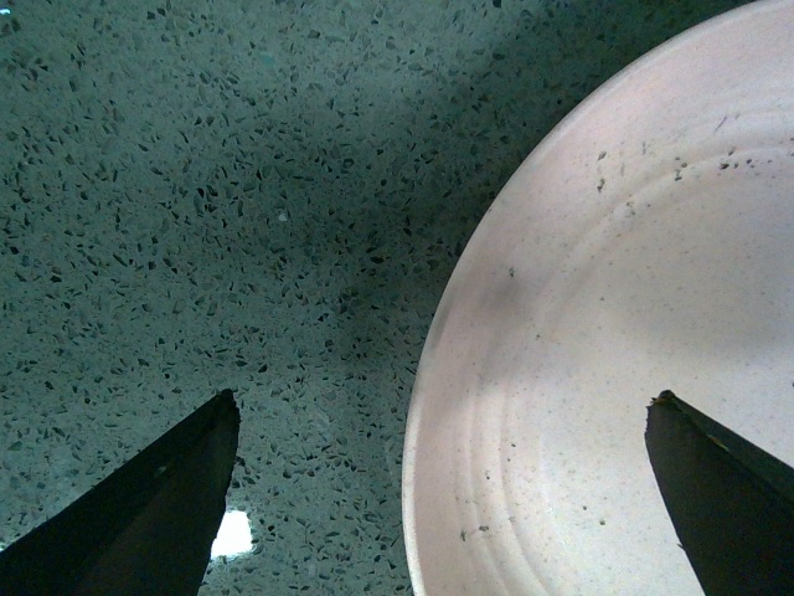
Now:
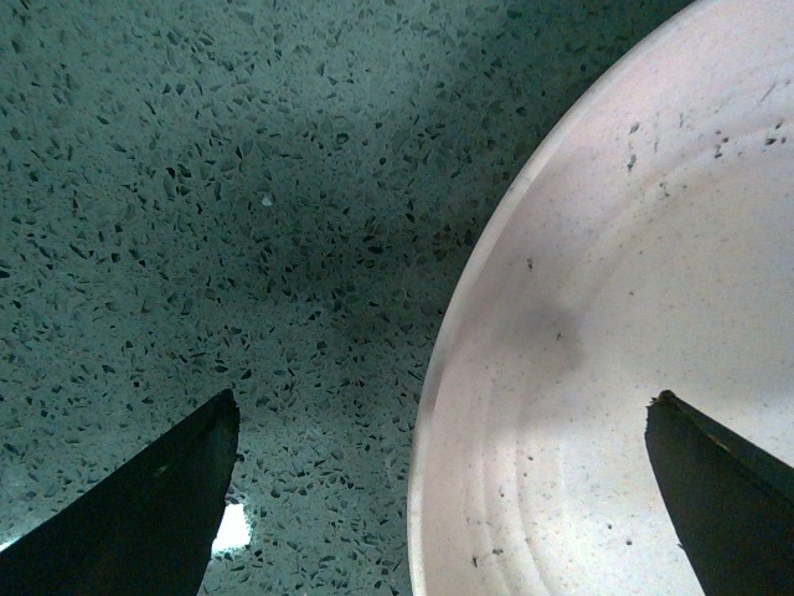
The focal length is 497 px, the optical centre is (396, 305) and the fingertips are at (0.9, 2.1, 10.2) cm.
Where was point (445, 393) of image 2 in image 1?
[435, 385]
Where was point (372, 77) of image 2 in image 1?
[375, 110]
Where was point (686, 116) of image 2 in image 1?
[648, 144]
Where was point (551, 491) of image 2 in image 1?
[532, 474]
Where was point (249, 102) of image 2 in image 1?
[269, 132]
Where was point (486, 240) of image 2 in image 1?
[471, 252]
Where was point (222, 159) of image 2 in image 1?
[245, 181]
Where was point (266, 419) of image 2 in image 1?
[279, 407]
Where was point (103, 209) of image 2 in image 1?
[142, 223]
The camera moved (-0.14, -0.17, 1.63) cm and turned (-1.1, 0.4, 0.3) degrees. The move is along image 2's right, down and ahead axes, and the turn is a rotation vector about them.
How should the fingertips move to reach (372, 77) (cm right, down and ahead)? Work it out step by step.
Match in image 1: (375, 110)
Lens distortion: small
With the camera's turn undone = (375, 110) rotated by (1.1, -0.4, -0.3) degrees = (370, 99)
Shift in y = 99 - 77 = 22 px
Pixels from centre = 99 - 305 = -206 px
Depth = (focal length * move down - pixels from centre * move ahead) / shift = (497 * (-0.17) - (-206) * 1.63) / 22 = (-84.49 - (-335.78)) / 22 = 251.29 / 22 = 11.4 cm
Right of the camera = (x - centre x) * depth / focal length = (372 - 396) * 11.4 / 497 = -0.6 cm
Down from the camera = (y - centre y) * depth / focal length = (77 - 305) * 11.4 / 497 = -5.2 cm
From the fingertips = (right, down, depth) - fingertips = (-0.6, -5.2, 11.4) - (0.9, 2.1, 10.2) = (-1.5, -7.3, 1.2) cm
If I closed now, would that point be between the fingertips? no
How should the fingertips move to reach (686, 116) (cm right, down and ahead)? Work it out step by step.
Match in image 1: (648, 144)
Lens distortion: small
With the camera's turn undone = (648, 144) rotated by (1.1, -0.4, -0.3) degrees = (644, 133)
Shift in x = 644 - 686 = -42 px
Pixels from centre = 644 - 396 = 248 px
Depth = (focal length * move right - pixels from centre * move ahead) / shift = (497 * (-0.14) - 248 * 1.63) / (-42) = (-69.58 - 404.24) / (-42) = -473.82 / (-42) = 11.3 cm
Right of the camera = (x - centre x) * depth / focal length = (686 - 396) * 11.3 / 497 = 6.6 cm
Down from the camera = (y - centre y) * depth / focal length = (116 - 305) * 11.3 / 497 = -4.3 cm
From the fingertips = (right, down, depth) - fingertips = (6.6, -4.3, 11.3) - (0.9, 2.1, 10.2) = (5.7, -6.4, 1.1) cm
If I closed now, would that point be between the fingertips? no
